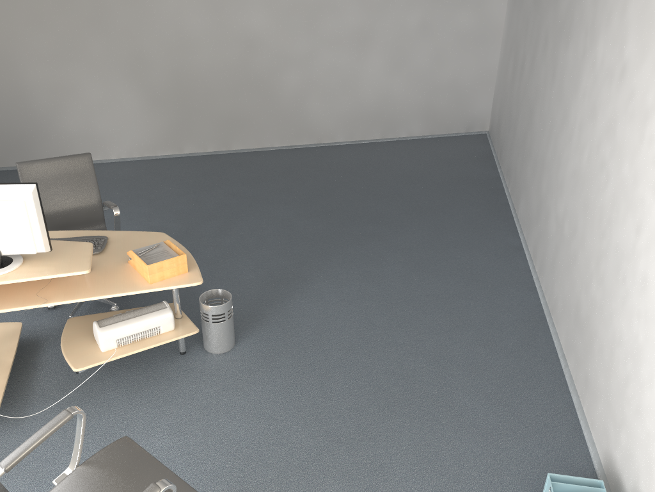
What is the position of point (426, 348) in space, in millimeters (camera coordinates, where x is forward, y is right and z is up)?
(3808, 664, -685)

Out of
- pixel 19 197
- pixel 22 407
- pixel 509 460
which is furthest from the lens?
pixel 22 407

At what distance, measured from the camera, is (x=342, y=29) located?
287 inches

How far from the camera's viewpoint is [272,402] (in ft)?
10.9

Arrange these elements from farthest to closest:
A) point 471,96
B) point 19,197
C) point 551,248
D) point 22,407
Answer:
point 471,96
point 551,248
point 22,407
point 19,197

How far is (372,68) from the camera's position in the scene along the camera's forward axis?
7631mm

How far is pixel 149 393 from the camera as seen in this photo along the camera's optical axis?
3.37 metres

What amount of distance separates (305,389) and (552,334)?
180 cm

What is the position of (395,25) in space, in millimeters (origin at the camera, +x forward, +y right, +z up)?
(7471, 897, 2894)

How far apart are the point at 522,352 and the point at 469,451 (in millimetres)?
1021

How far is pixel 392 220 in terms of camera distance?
18.6 ft

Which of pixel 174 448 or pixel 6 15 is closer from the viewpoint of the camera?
pixel 174 448

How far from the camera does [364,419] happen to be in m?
3.20

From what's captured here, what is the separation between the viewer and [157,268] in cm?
306

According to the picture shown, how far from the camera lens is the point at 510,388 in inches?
136

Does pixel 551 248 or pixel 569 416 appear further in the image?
pixel 551 248

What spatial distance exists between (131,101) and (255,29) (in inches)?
68.9

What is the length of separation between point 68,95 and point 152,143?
1.09 m

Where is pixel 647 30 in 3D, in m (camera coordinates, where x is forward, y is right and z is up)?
(2.83, 1.59, 1.07)

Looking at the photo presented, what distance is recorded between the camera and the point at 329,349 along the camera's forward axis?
3776 mm

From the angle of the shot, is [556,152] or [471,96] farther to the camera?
[471,96]

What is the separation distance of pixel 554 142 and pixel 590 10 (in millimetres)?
1012

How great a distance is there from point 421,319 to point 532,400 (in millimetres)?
987
